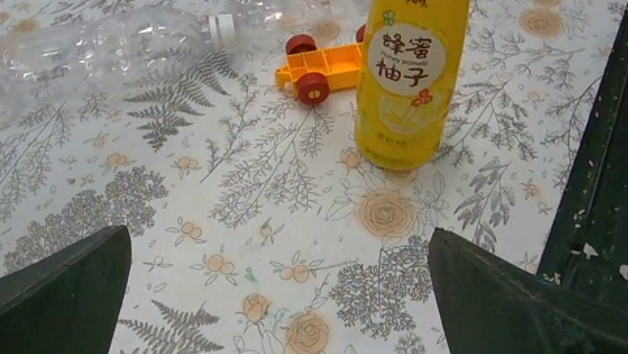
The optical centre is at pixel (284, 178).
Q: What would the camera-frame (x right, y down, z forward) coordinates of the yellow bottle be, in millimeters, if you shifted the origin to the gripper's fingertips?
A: (75, -107, 132)
